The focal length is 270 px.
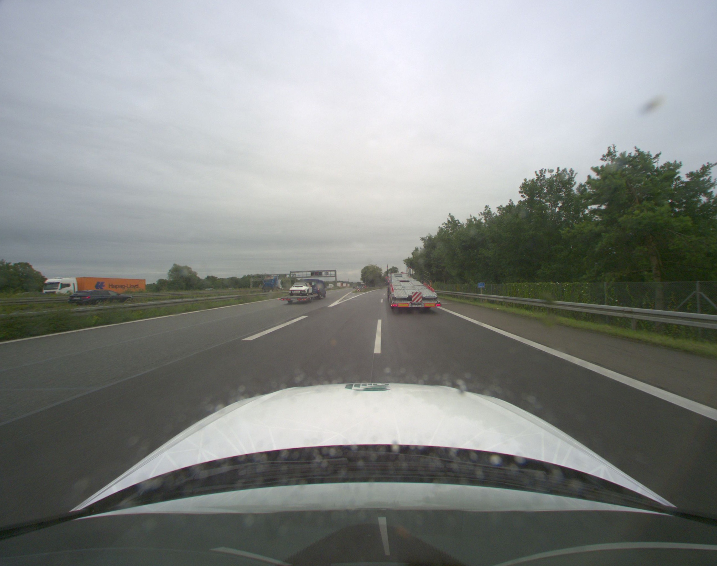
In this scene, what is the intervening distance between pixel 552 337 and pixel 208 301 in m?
19.5

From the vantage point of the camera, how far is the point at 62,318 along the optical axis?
9433mm

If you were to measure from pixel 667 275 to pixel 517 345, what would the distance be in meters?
15.1

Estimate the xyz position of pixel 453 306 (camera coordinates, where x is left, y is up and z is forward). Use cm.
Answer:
(-626, -172, 1863)

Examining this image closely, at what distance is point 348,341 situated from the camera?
24.0ft

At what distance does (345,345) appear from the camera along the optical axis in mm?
6920

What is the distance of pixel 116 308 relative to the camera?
12.0 metres

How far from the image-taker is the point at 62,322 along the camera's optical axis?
9.35 meters

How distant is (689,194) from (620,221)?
6.33 metres

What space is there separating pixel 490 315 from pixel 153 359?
13.0 m

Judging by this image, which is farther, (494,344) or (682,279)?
(682,279)

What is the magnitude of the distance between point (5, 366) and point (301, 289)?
1738 centimetres

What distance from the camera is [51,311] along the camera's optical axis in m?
9.46

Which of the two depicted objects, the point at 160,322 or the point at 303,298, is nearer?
the point at 160,322

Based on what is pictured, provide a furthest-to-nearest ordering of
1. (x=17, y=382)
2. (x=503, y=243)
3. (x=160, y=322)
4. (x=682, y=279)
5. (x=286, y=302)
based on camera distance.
(x=286, y=302), (x=503, y=243), (x=682, y=279), (x=160, y=322), (x=17, y=382)

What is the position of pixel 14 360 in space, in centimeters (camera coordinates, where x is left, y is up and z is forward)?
(752, -167, 578)

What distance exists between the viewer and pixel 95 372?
4.75 metres

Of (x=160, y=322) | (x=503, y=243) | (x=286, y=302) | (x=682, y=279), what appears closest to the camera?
(x=160, y=322)

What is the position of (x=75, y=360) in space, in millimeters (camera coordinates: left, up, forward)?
(6127, -1664, 5702)

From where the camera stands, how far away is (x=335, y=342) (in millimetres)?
7221

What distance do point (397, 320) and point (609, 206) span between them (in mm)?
12302

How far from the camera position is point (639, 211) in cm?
1209

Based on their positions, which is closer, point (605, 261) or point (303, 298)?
point (605, 261)
